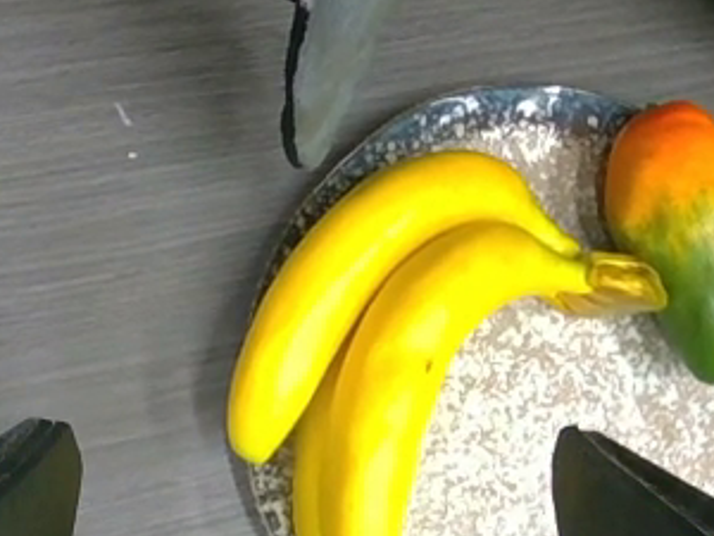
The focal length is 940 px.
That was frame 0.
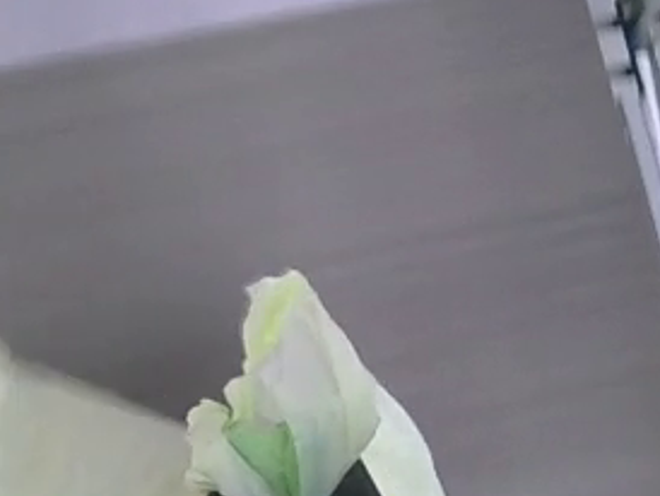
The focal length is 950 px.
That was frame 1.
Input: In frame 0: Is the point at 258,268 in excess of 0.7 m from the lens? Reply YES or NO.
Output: NO
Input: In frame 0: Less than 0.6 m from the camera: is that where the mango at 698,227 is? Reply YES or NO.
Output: YES
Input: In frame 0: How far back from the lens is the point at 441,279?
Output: about 0.333 m
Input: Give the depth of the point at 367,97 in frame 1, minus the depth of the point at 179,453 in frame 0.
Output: 0.138 m
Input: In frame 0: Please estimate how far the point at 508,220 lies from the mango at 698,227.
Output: about 0.083 m
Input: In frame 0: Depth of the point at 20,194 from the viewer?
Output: about 0.374 m
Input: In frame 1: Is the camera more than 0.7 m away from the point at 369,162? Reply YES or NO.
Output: NO
